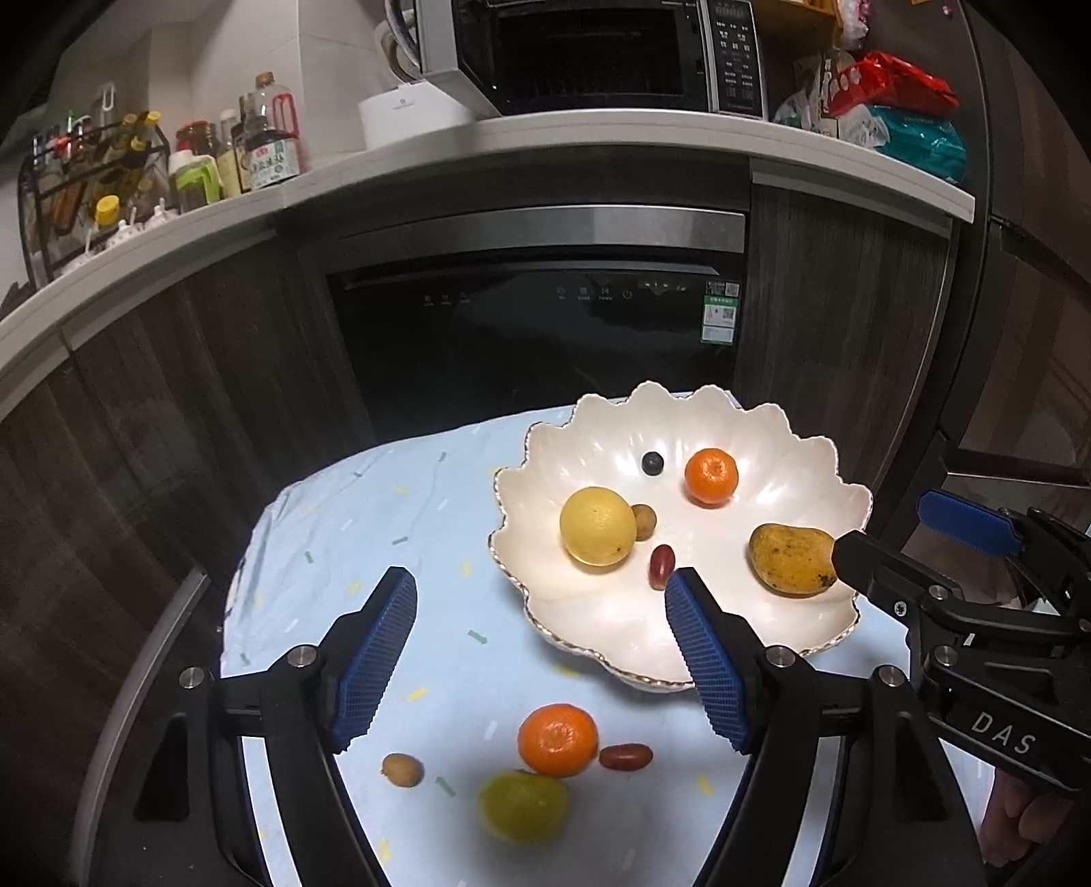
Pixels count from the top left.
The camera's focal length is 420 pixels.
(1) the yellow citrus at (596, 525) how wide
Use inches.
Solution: It's about 2.1in across.
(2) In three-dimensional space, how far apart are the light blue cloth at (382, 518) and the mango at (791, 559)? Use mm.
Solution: About 345mm, straight-line.
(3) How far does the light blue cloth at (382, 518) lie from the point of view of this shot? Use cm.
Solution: That's 37.1cm.
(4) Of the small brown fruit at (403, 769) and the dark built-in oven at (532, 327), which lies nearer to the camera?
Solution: The small brown fruit, I think.
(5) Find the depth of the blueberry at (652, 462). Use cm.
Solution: 37.4cm.
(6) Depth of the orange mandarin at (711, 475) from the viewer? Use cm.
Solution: Its depth is about 32.5cm.
